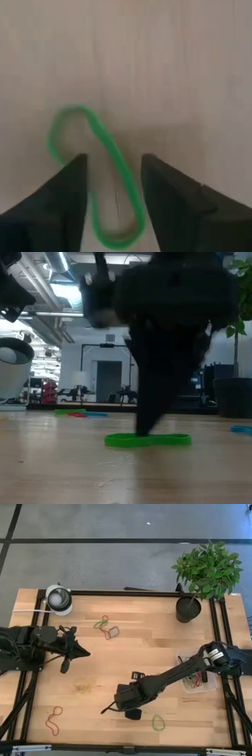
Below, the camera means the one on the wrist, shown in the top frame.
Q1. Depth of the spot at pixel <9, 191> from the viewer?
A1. 10.6 cm

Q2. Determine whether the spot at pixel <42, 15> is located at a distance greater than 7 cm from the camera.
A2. yes

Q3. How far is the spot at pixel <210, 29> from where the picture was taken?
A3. 11.1 cm

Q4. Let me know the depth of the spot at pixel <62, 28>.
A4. 10.1 cm

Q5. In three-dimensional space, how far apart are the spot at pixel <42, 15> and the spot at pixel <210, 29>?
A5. 7.5 cm

